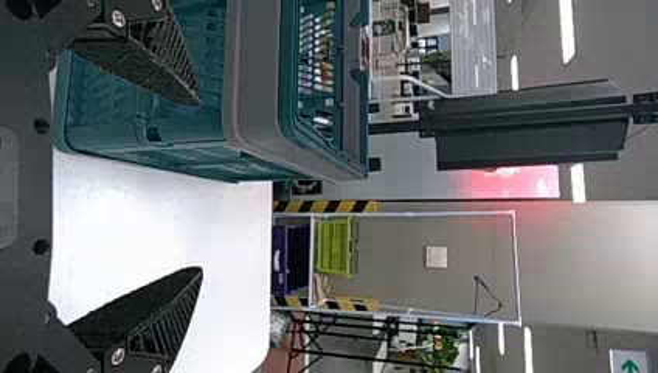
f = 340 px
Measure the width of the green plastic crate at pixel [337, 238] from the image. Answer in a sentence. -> For the green plastic crate at pixel [337, 238], the width is 0.209 metres.
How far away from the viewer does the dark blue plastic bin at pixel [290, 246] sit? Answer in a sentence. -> In camera coordinates, the dark blue plastic bin at pixel [290, 246] has a depth of 2.013 metres.
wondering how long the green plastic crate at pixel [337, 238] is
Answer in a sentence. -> The estimated length of the green plastic crate at pixel [337, 238] is 0.321 metres.
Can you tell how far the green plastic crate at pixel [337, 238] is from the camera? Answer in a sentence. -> By my estimate, the green plastic crate at pixel [337, 238] is 1.964 metres from the camera.
